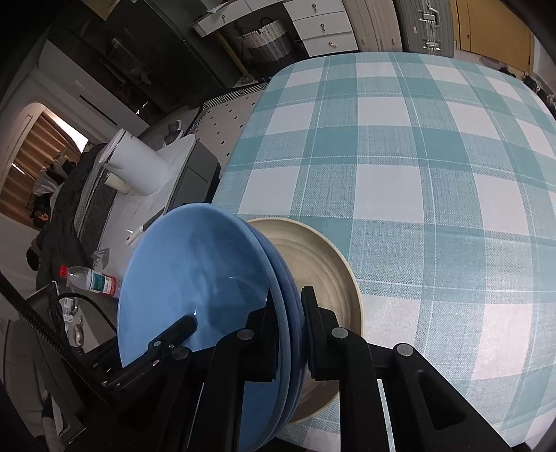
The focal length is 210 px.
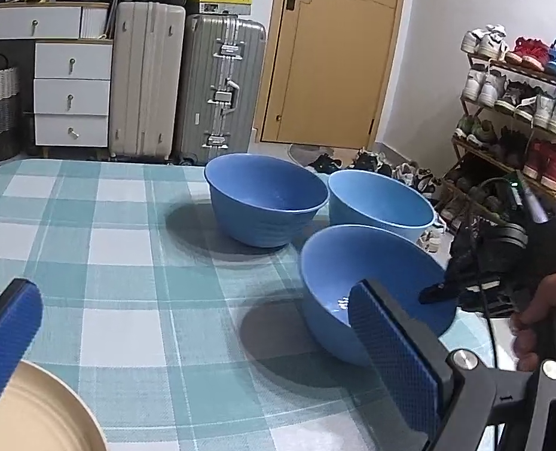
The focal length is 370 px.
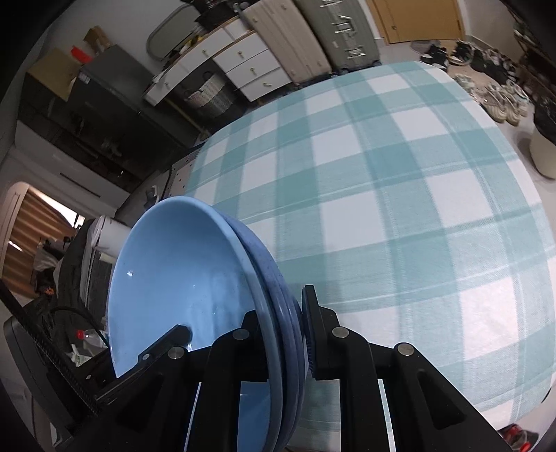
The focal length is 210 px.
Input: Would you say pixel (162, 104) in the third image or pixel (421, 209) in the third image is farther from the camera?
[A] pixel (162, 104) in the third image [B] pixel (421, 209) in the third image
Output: [A]
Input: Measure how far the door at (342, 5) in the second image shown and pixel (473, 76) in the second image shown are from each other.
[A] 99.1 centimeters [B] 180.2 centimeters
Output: [A]
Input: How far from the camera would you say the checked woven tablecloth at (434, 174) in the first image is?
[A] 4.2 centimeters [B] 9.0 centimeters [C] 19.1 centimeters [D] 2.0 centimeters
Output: [C]
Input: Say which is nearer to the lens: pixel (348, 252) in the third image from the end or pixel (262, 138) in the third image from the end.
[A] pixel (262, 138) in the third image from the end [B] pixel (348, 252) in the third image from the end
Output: [B]
